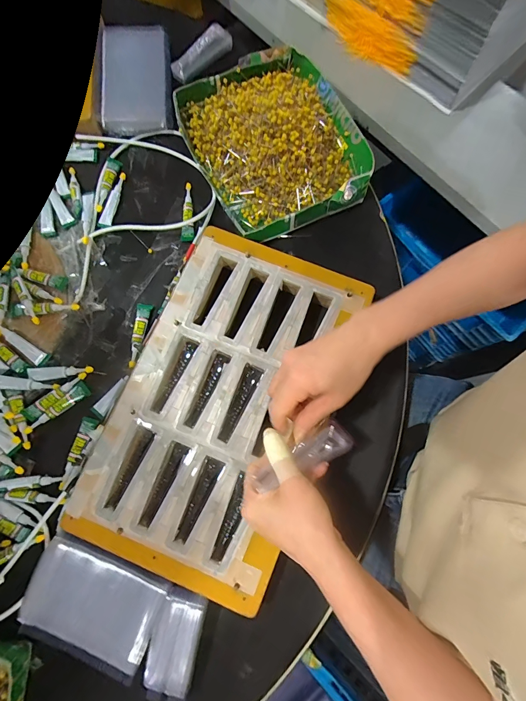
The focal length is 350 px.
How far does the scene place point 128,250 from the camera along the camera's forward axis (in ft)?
1.545

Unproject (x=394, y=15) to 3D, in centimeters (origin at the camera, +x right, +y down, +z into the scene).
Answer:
(17.4, -44.3, 46.0)

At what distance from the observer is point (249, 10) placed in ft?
1.797

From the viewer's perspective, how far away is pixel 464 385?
0.504m

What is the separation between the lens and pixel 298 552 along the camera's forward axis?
28.0cm

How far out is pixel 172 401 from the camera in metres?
0.392

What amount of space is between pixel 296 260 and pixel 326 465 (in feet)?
0.783

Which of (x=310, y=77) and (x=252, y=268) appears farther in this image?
(x=310, y=77)

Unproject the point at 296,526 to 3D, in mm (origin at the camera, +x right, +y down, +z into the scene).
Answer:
(27, 142, 281)

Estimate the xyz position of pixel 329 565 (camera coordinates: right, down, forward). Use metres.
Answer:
(0.051, 0.165, 0.268)

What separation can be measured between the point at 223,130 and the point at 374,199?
22.5cm

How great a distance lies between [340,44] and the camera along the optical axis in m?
0.525

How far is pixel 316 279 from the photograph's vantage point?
42.0 cm

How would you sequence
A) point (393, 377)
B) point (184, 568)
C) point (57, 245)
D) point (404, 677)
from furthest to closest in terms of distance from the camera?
point (57, 245)
point (393, 377)
point (184, 568)
point (404, 677)

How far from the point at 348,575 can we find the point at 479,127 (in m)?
0.591

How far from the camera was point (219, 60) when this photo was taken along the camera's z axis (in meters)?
0.542

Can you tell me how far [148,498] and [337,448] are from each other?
206mm

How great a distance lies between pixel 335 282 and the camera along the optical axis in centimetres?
42.0

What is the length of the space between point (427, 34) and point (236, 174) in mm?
303

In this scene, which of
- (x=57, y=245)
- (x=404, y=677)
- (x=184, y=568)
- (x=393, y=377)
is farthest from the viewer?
(x=57, y=245)

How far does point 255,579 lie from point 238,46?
73.1cm

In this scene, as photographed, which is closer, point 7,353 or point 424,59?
point 7,353

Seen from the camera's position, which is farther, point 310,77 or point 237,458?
point 310,77
